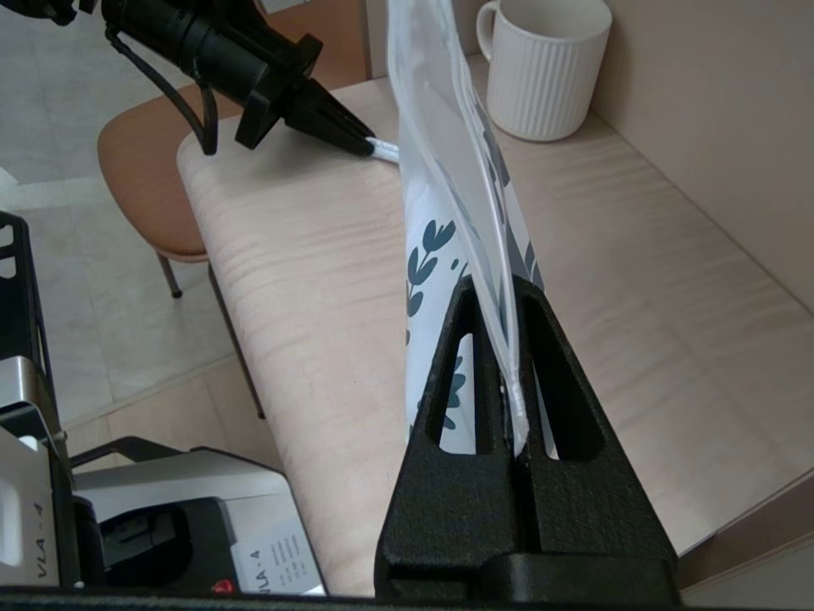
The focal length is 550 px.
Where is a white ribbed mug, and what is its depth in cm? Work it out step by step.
Position in the image: (543, 47)
Endpoints: (490, 70), (598, 70)
Size in the image = 598 - 490 = 108 px
Physical size ≈ 8.6 cm
Distance = focal length × physical size / size in the image = 550 × 8.6 / 108 = 43.8 cm
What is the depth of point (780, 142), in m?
0.366
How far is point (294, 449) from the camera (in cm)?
32.3
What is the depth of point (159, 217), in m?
0.833
